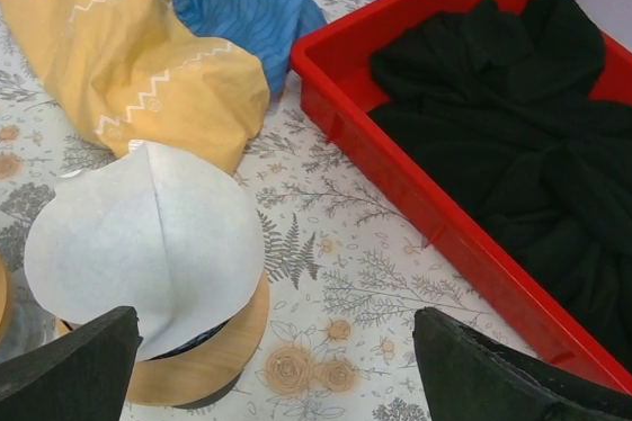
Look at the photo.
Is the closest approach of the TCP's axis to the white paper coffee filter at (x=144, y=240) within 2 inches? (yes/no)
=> No.
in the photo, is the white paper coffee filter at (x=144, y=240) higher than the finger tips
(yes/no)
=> Yes.
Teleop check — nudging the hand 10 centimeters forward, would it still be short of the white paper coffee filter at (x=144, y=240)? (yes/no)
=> No.
